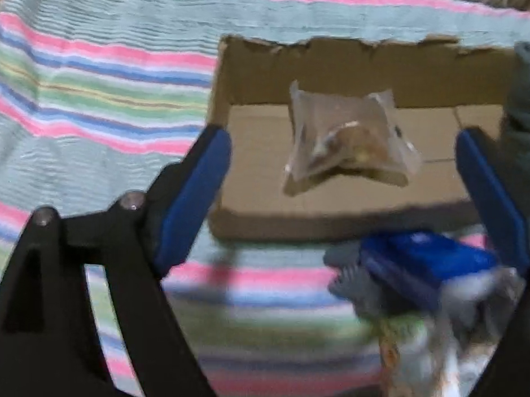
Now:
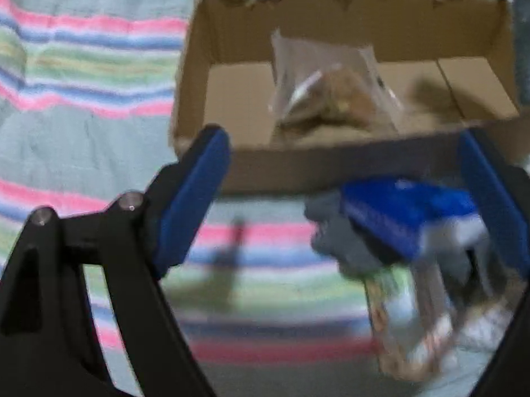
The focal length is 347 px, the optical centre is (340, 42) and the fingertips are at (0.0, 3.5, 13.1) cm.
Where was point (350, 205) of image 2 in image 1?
[369, 257]
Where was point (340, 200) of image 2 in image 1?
[359, 252]
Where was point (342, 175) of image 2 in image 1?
[362, 229]
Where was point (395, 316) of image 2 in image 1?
[406, 357]
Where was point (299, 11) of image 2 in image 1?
[324, 59]
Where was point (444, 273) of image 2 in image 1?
[453, 320]
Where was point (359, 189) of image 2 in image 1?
[377, 242]
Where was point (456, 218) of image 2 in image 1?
[470, 274]
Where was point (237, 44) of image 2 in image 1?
[260, 87]
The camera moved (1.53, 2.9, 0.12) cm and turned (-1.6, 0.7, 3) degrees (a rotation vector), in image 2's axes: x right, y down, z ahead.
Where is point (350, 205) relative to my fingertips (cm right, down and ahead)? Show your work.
Same point in image 1: (369, 257)
Lens distortion: too large to triangulate
Depth ≈ 17.1 cm
Right of the camera ≈ 0.5 cm
Down from the camera ≈ 8.7 cm
From the fingertips = (right, down, depth) - fingertips = (0.5, 8.7, 17.1) - (0.0, 3.5, 13.1) = (0.5, 5.2, 4.0) cm
Is that point where the fingertips would close? no
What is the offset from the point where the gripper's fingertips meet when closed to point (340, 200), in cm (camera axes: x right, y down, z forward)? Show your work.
Same point in image 1: (359, 252)
Lens distortion: too large to triangulate
Depth ≈ 18.2 cm
Right of the camera ≈ 0.0 cm
Down from the camera ≈ 8.9 cm
From the fingertips = (right, down, depth) - fingertips = (0.0, 8.9, 18.2) - (0.0, 3.5, 13.1) = (0.0, 5.4, 5.1) cm
Is that point where the fingertips would close? no
